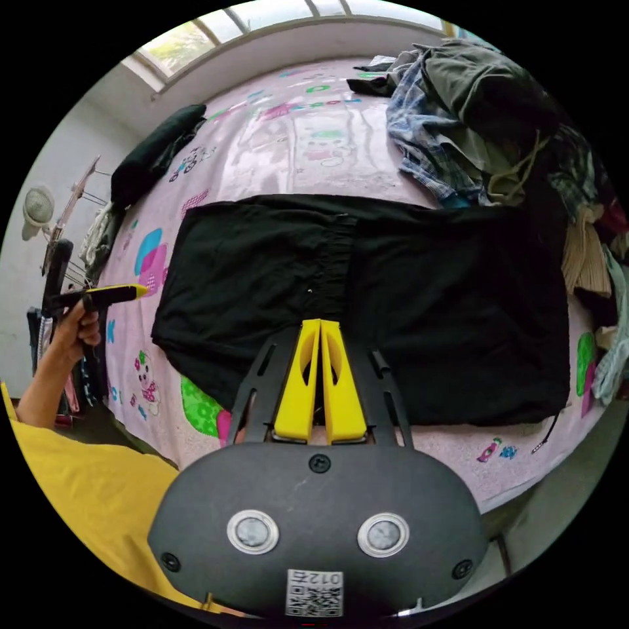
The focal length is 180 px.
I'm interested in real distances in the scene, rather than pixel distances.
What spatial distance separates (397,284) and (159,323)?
1.116ft

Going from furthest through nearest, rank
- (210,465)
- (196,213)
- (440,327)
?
(196,213) > (440,327) > (210,465)

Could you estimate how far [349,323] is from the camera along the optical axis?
0.175m

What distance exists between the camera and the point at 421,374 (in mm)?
153

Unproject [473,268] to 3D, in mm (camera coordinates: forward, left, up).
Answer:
(144, -164, 53)

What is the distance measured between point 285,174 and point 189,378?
327 millimetres

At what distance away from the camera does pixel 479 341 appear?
0.142 metres

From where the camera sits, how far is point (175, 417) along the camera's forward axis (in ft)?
0.673

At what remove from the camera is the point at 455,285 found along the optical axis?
0.154 metres

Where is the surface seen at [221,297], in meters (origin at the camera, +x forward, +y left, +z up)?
(0.207, 0.116, 0.027)

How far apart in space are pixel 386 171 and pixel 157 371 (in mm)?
487

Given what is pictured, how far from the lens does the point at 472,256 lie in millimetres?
144

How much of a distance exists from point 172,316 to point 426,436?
14.13 inches

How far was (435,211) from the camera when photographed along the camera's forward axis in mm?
149

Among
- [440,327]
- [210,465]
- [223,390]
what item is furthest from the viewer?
[223,390]

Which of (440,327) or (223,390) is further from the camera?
(223,390)

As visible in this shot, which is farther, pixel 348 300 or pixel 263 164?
pixel 263 164

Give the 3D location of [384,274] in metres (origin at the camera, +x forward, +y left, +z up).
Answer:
(0.173, -0.069, 0.045)

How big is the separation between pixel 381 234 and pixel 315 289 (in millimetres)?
92

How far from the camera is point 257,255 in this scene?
0.204 meters

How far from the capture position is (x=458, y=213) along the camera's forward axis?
138 mm

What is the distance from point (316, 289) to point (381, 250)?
0.261ft

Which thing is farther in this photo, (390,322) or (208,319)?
(208,319)
